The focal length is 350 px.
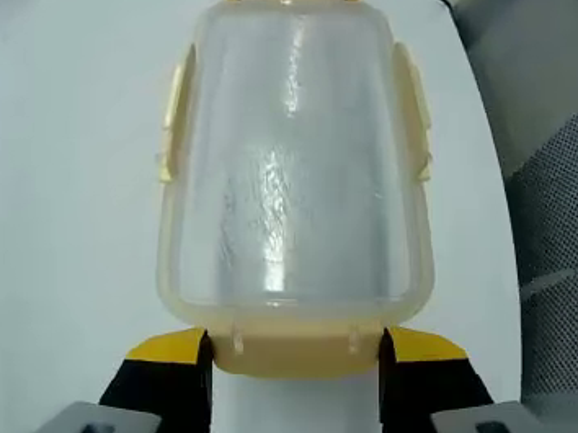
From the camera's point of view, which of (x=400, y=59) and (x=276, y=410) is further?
(x=276, y=410)

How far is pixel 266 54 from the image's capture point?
156mm

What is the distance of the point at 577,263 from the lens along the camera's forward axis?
0.200 meters

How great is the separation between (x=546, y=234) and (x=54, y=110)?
18.82 inches

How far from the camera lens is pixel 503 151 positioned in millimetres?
285

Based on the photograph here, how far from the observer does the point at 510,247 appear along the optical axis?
0.228m

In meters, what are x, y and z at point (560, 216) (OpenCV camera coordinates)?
(0.222, 0.009, 0.221)

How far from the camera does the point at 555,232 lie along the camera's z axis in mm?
224

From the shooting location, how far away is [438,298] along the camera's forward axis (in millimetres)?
222

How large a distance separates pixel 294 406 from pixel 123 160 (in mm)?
228

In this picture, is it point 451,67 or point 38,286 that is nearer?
point 38,286

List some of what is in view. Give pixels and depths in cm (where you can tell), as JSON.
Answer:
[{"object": "end latch", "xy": [296, 352], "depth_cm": 11.1}, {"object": "clear plastic food container", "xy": [294, 165]}, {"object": "white tabletop", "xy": [28, 149], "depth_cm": 27.3}]

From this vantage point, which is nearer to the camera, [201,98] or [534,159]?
[201,98]

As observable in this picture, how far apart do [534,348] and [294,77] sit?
0.918 ft

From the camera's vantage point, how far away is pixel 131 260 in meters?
0.240

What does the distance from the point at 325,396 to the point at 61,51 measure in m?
0.436

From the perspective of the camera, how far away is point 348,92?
0.504 ft

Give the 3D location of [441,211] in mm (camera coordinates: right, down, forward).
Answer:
(113, -1, 240)
